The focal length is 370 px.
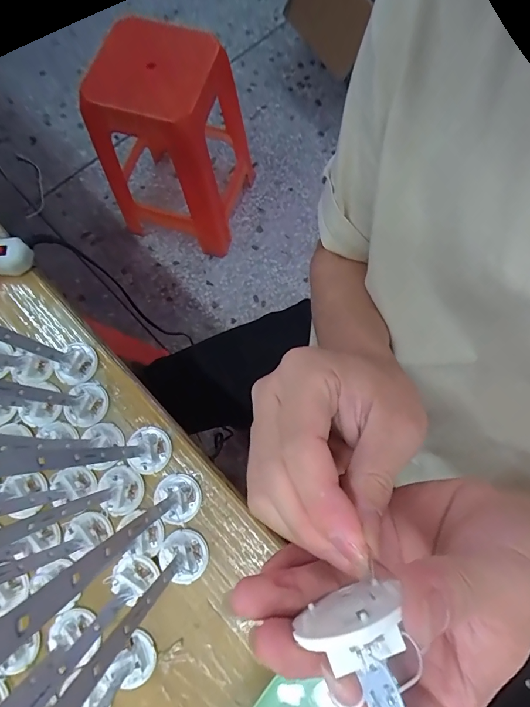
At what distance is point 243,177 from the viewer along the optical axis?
3.951 ft

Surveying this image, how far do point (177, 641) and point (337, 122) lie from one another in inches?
63.60

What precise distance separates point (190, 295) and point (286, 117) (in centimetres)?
80.0

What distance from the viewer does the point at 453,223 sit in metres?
0.218

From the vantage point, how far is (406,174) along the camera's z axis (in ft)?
0.740

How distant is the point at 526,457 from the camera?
27.1 cm

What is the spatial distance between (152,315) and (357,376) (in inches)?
42.32

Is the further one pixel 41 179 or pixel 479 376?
pixel 41 179

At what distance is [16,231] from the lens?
121.5cm

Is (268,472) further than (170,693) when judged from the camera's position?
No

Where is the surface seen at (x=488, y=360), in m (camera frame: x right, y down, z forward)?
(0.164, 0.005, 0.271)

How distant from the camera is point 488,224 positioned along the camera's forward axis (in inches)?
8.04

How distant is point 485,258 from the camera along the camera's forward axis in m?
0.212

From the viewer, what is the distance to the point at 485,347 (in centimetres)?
26.4

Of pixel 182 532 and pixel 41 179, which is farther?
pixel 41 179

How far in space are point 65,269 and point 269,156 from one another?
799 mm

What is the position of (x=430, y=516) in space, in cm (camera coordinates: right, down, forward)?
(7.7, 7.5, 17.1)

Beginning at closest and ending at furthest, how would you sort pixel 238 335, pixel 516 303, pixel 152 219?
1. pixel 516 303
2. pixel 238 335
3. pixel 152 219

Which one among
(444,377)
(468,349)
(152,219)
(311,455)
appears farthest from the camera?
(152,219)

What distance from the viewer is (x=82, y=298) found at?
1195 millimetres

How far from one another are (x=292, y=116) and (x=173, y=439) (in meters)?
1.458

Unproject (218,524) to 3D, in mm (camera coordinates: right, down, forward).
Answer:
(-38, 142, 307)

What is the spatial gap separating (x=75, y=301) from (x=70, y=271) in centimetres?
12.4
